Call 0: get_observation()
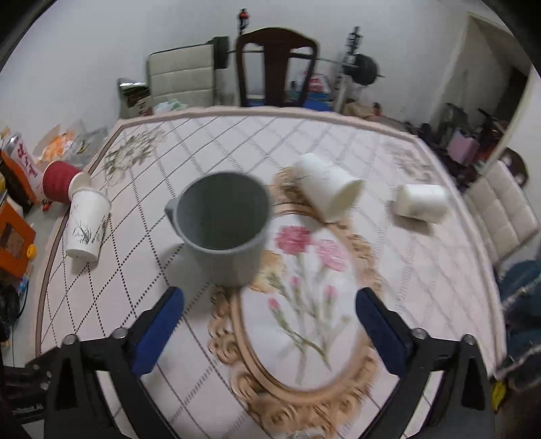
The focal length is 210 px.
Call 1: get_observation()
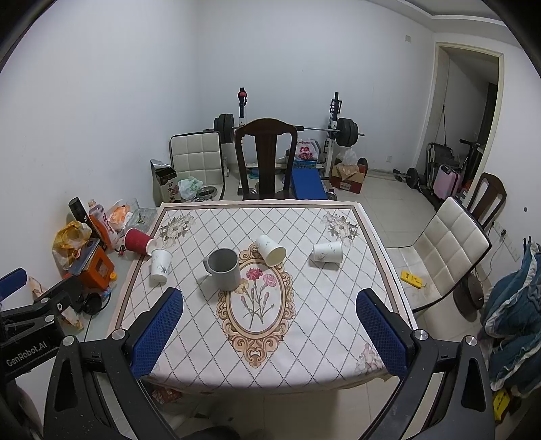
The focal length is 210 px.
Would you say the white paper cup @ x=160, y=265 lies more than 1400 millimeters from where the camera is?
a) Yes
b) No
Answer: b
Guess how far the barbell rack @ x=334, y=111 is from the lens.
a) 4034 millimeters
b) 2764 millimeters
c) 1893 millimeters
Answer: c
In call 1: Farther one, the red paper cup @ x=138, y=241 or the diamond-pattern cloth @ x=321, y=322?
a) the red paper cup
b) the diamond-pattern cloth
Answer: a
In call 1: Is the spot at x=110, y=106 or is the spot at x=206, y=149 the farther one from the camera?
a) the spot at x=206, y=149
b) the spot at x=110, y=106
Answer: a
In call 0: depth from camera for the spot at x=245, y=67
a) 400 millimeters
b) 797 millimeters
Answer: b
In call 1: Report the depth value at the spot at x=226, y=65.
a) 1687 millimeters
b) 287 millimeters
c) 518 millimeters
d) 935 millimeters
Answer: a
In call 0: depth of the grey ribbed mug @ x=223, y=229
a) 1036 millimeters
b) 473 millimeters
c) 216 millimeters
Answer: c
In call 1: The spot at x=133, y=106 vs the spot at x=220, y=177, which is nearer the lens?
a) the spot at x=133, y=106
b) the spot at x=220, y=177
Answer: a
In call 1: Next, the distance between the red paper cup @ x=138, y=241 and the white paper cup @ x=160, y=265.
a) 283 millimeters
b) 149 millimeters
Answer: b
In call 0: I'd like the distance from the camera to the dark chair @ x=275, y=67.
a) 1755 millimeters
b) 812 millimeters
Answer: b
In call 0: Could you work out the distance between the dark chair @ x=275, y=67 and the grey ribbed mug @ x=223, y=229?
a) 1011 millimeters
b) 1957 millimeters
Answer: a
